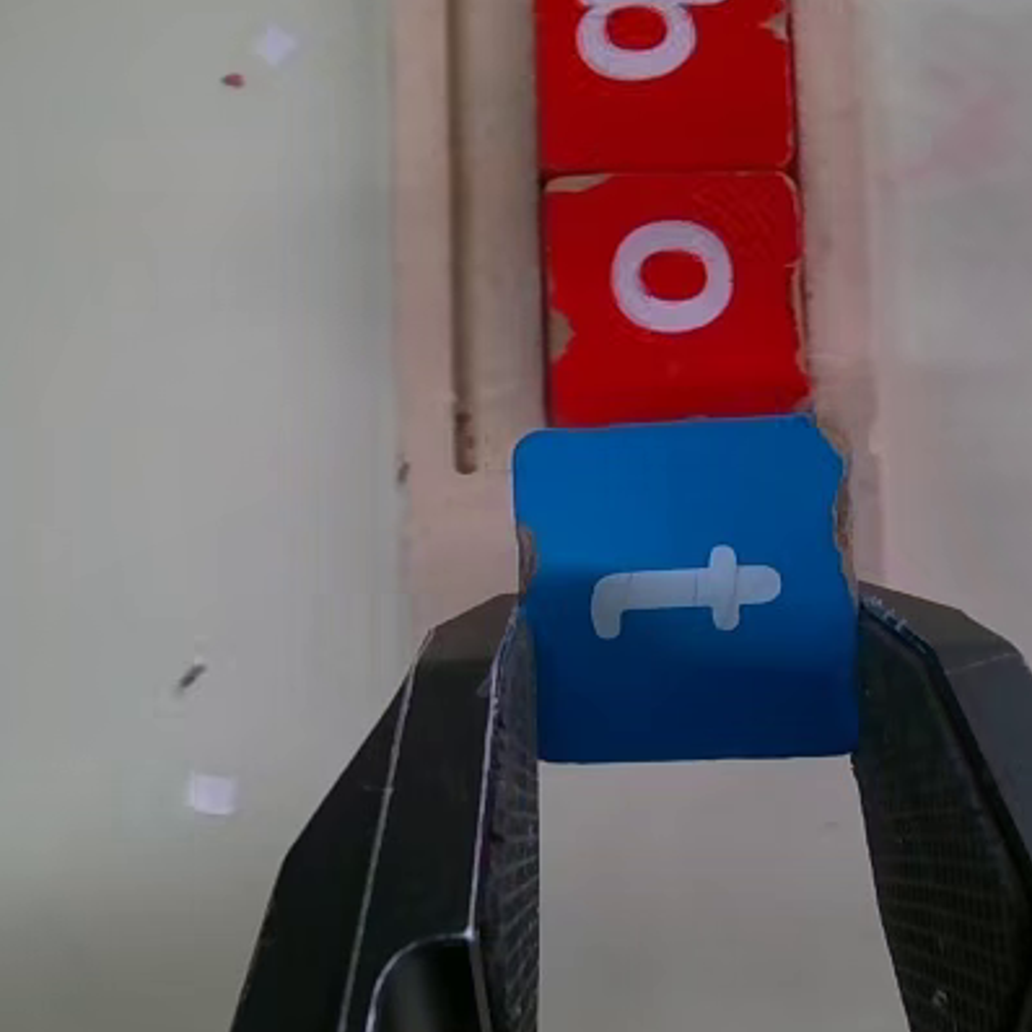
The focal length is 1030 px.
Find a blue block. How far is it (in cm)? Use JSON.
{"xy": [688, 597], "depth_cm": 9.0}
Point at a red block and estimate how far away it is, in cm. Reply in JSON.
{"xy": [670, 268], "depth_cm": 11.8}
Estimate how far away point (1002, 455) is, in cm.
12.6
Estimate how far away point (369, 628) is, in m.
0.123
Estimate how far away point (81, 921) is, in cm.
11.9
